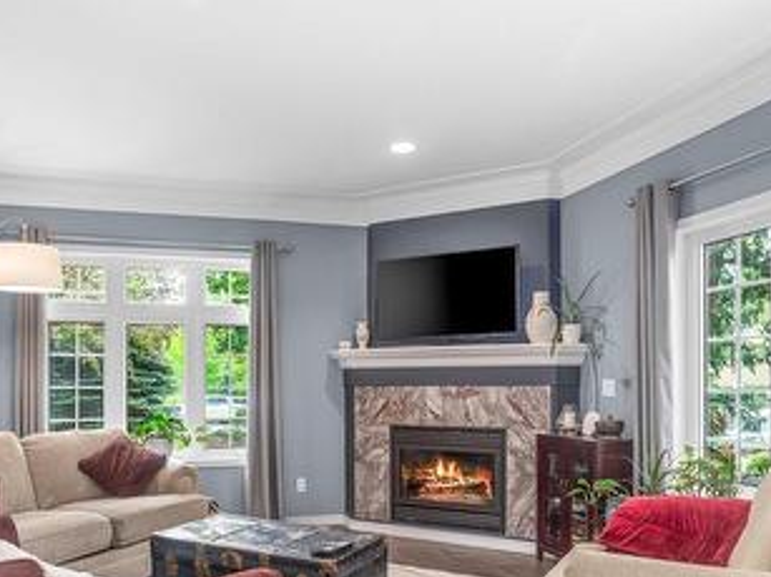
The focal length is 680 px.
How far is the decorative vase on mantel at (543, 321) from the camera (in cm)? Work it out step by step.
Opposite edges: (541, 290), (541, 346)
Physical size ≈ 37.6 cm
Apparent size = 346 - 290 = 56 px
Distance from the camera = focal length × physical size / apparent size = 680 × 37.6 / 56 = 456.6 cm
